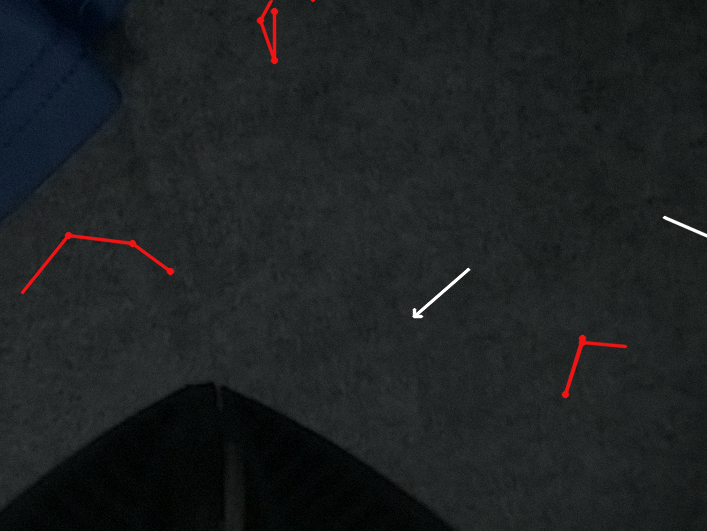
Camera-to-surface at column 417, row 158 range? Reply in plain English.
The surface at column 417, row 158 lies at roughly 0.213 m from the camera.

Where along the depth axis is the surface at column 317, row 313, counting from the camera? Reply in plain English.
Relative to the camera, the surface at column 317, row 313 sits at a depth of 0.223 m.

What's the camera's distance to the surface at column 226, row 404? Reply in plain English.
As far as I can tell, the surface at column 226, row 404 is 0.129 m from the camera.

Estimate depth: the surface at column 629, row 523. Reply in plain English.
The range from the camera to the surface at column 629, row 523 is 0.241 m.

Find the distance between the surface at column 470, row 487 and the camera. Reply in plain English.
In camera coordinates, the surface at column 470, row 487 has a depth of 0.237 m.

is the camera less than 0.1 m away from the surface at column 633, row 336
No

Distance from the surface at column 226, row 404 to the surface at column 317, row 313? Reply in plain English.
The surface at column 317, row 313 and the surface at column 226, row 404 sit about 0.095 m from each other.

